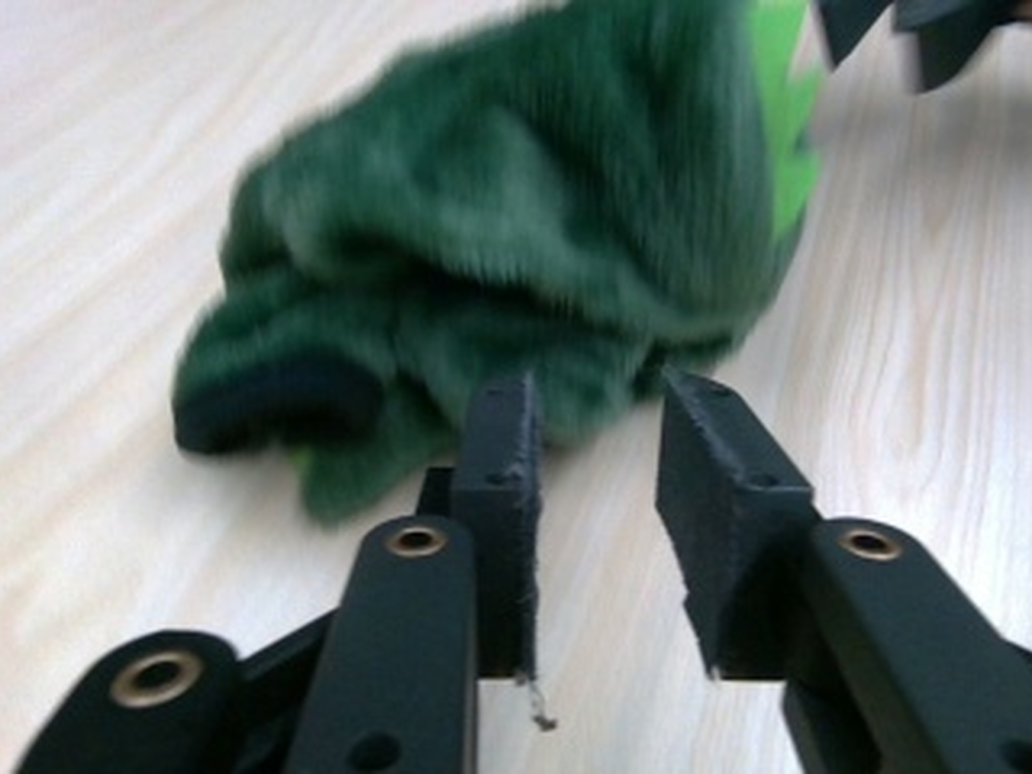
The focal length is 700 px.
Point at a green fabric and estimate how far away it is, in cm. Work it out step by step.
Position in the image: (530, 217)
Edges: (438, 51), (563, 441)
Size in the image = √((563 − 438)² + (441 − 51)²) = 410 px
True size ≈ 9.9 cm
Depth = focal length × true size / size in the image = 700 × 9.9 / 410 = 16.9 cm
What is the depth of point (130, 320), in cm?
21.5
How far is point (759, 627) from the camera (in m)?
0.081
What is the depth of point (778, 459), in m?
0.082
